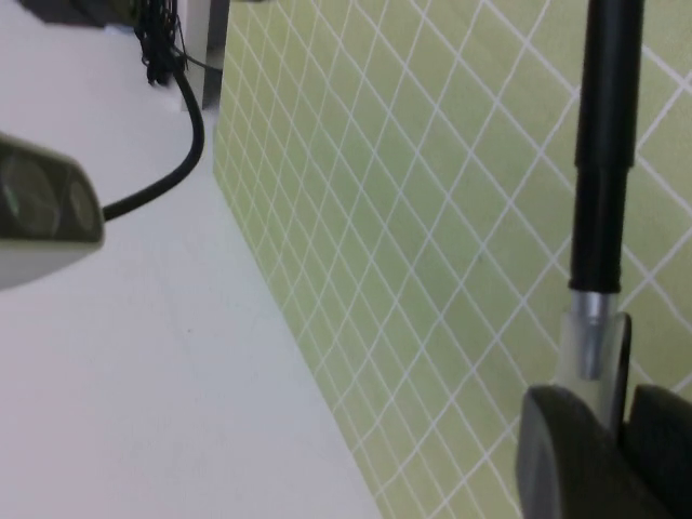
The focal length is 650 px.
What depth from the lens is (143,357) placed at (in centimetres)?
65.9

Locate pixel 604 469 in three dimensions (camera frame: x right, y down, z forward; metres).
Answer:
(0.033, 0.025, 0.083)

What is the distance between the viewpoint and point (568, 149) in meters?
0.34

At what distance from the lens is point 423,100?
1.457 feet

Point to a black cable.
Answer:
[199, 132]

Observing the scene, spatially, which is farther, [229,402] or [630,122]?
[229,402]

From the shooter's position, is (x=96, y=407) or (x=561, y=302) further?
(x=96, y=407)

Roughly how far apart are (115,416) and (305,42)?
380 millimetres

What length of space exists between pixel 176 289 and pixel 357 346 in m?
0.24

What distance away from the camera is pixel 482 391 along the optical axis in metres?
0.44

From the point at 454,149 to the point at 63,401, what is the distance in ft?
1.37

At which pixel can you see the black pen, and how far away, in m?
(606,142), 0.143 m

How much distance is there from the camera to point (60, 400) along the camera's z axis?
599mm

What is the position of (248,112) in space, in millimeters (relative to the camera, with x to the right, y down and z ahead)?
(-106, -182, 741)

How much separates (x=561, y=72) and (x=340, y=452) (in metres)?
0.44

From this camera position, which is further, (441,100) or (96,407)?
(96,407)

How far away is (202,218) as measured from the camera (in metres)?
0.81

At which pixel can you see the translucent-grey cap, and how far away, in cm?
[595, 350], 13.6 cm

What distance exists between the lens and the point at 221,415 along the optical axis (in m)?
0.65

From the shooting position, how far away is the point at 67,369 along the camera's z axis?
0.62 metres
